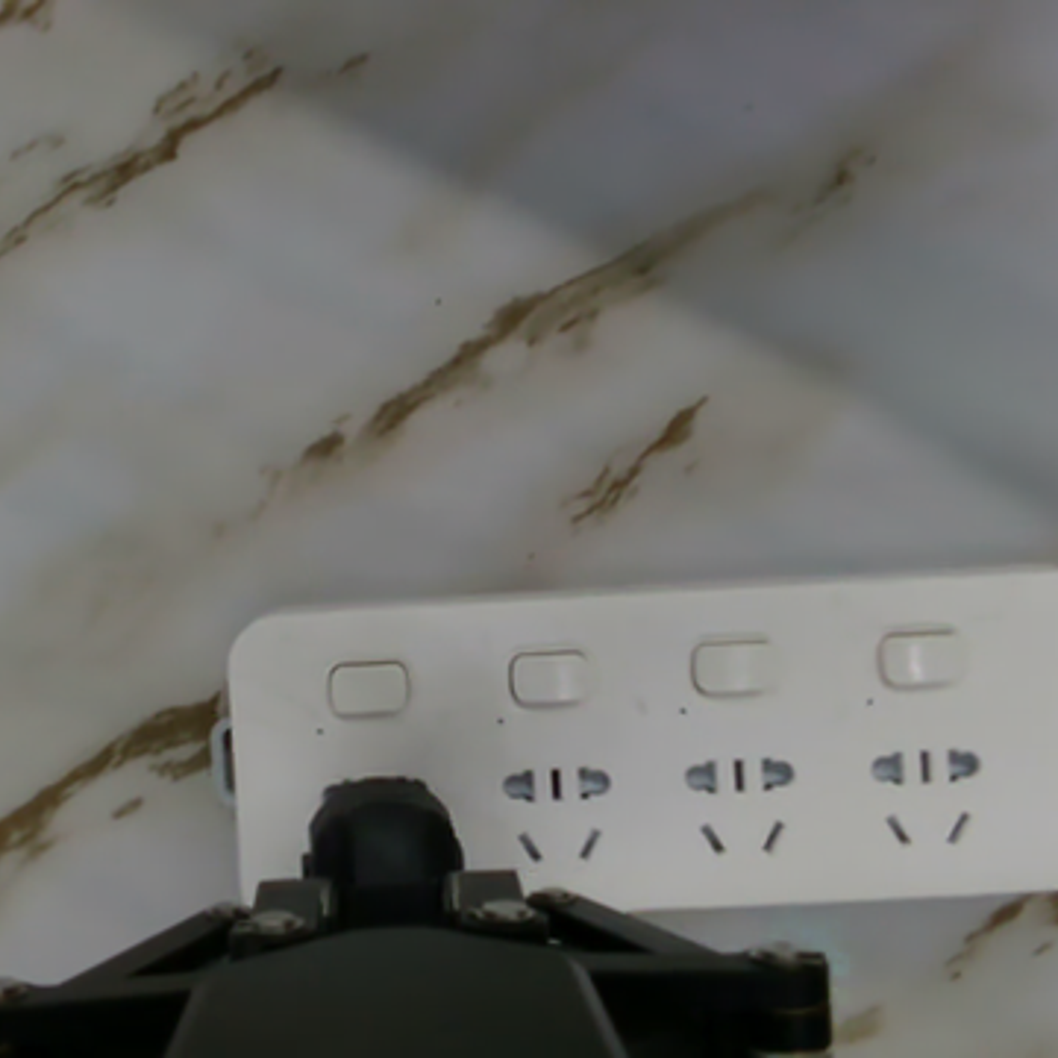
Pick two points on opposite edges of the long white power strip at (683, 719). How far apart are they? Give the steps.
Physical span: about 6.0 cm
Endpoints: (677, 588), (693, 908)
Apparent span = sqrt((693 - 677)^2 + (908 - 588)^2) = 320 px
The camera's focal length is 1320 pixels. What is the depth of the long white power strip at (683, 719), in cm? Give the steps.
Depth = focal length * physical span / apparent span = 1320 * 6.0 / 320 = 24.8 cm
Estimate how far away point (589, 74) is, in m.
0.326
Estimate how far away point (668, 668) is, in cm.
25.0
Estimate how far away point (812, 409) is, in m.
0.327
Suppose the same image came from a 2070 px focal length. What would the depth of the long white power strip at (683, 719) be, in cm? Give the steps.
Depth = focal length * physical span / apparent span = 2070 * 6.0 / 320 = 38.8 cm
